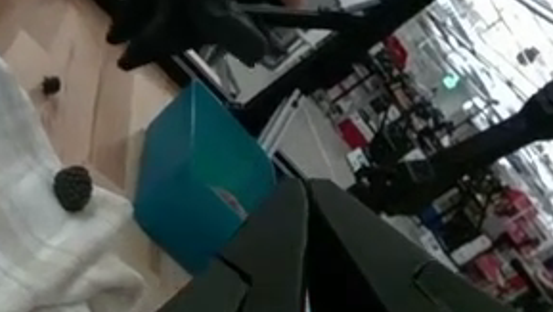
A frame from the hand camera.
i need the depth for the spot at column 249, row 157 67.7 cm
Out of the spot at column 333, row 232 and the spot at column 144, row 261, which one is the farther away? the spot at column 144, row 261
I need to know: is the spot at column 138, row 79 nearer the camera than the spot at column 506, row 41 is? Answer yes or no. yes
depth of the spot at column 44, row 73 51.4 cm
